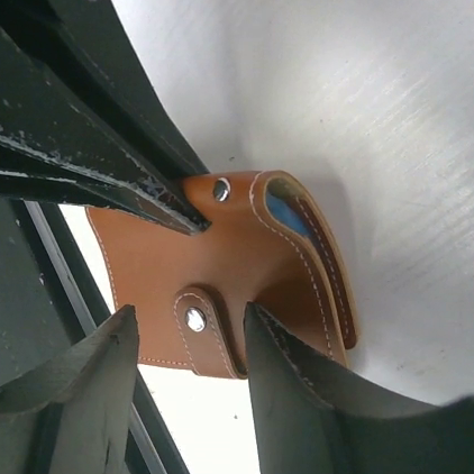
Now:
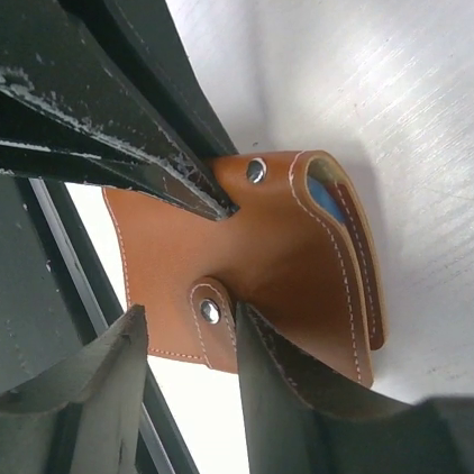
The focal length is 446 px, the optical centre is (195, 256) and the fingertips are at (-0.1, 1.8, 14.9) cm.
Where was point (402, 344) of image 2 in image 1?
[373, 342]
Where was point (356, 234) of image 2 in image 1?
[321, 243]
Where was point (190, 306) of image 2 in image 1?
[174, 315]
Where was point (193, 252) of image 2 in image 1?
[174, 264]
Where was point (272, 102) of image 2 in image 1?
[246, 119]
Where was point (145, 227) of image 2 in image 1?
[128, 241]
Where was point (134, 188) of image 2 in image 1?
[111, 206]
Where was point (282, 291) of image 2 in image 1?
[259, 296]
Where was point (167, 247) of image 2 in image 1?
[152, 258]
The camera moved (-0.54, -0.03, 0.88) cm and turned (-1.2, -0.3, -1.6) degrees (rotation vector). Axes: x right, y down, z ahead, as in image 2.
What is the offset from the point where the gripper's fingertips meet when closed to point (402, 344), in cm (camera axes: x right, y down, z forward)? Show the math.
In image 1: (373, 342)
Lens distortion: small
Without the rotation = (373, 342) rotated by (1.2, 0.3, 1.6) degrees = (373, 337)
Parallax in x = 373 − 402 = -29 px
Pixels from centre = 373 − 195 = 178 px
Depth = (focal length × move right − pixels from centre × move ahead) ÷ parallax = (446 × (-0.54) − 178 × 0.88) ÷ (-29) = (-240.84 − 156.64) ÷ (-29) = -397.48 ÷ (-29) = 13.7 cm
Right of the camera = (x − centre x) × depth ÷ focal length = (402 − 195) × 13.7 ÷ 446 = 6.4 cm
Down from the camera = (y − centre y) × depth ÷ focal length = (344 − 256) × 13.7 ÷ 446 = 2.7 cm
From the fingertips = (right, down, depth) − fingertips = (6.4, 2.7, 13.7) − (-0.1, 1.8, 14.9) = (6.5, 0.9, -1.2) cm
Between the fingers? no
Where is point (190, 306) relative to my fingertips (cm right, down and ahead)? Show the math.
In image 1: (174, 315)
Lens distortion: small
Without the rotation = (174, 315) rotated by (1.2, 0.3, 1.6) degrees = (175, 305)
Parallax in x = 175 − 190 = -15 px
Pixels from centre = 175 − 195 = -20 px
Depth = (focal length × move right − pixels from centre × move ahead) ÷ parallax = (446 × (-0.54) − (-20) × 0.88) ÷ (-15) = (-240.84 − (-17.6)) ÷ (-15) = -223.24 ÷ (-15) = 14.9 cm
Right of the camera = (x − centre x) × depth ÷ focal length = (190 − 195) × 14.9 ÷ 446 = -0.2 cm
Down from the camera = (y − centre y) × depth ÷ focal length = (306 − 256) × 14.9 ÷ 446 = 1.7 cm
From the fingertips = (right, down, depth) − fingertips = (-0.2, 1.7, 14.9) − (-0.1, 1.8, 14.9) = (-0.1, -0.1, 0.0) cm
Between the fingers? yes
